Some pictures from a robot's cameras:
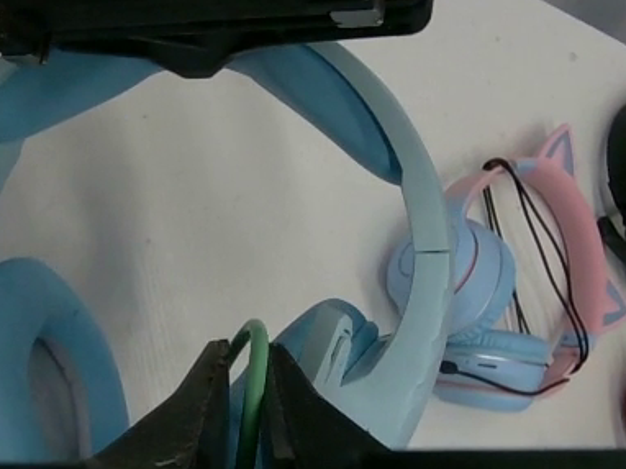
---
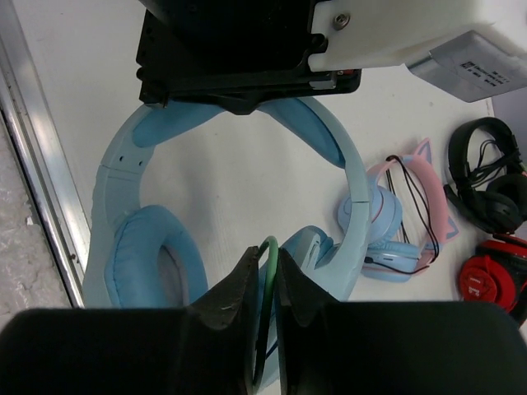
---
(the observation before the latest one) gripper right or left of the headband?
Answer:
right
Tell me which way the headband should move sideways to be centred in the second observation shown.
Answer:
right
